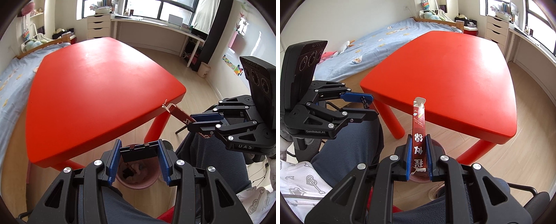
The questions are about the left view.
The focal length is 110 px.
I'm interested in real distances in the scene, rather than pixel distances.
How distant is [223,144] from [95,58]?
20.75 inches

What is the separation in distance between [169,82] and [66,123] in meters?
0.327

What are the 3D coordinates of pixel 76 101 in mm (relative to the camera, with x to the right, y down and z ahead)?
(-162, -40, 236)

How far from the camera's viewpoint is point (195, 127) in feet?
0.478

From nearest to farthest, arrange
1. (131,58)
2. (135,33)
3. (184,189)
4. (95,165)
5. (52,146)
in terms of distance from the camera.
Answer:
(184,189)
(95,165)
(52,146)
(131,58)
(135,33)

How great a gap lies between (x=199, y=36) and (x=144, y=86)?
212.6 centimetres

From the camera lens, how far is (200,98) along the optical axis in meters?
1.124

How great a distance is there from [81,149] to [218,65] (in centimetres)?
184.6

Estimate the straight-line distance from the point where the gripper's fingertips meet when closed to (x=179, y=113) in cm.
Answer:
7.6

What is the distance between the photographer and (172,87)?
1.056 feet

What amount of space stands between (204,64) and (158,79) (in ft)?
5.192

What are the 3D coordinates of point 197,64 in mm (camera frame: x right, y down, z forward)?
(984, -877, 1432)

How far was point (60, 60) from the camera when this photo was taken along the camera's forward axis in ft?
1.188

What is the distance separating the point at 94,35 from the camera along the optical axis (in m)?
1.070

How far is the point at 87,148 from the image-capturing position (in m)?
0.199

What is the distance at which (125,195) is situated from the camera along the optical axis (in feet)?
1.593

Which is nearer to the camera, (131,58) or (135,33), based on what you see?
(131,58)

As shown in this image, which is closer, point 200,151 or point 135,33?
point 200,151

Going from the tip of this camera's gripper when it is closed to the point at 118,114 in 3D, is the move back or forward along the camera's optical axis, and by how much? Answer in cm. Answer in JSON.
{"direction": "forward", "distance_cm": 10.1}

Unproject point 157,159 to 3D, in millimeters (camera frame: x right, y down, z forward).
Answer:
(82, 194, 454)

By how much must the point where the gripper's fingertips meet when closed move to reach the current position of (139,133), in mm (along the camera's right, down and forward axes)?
(0, 86, 612)

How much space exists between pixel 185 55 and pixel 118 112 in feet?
7.046

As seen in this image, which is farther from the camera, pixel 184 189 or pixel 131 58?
pixel 131 58

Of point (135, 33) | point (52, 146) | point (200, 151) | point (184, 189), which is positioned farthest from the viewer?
point (135, 33)

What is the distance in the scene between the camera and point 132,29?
145.8cm

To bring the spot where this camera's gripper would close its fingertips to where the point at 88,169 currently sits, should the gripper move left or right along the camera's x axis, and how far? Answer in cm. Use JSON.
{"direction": "left", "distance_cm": 3.9}

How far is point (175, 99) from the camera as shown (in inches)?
11.73
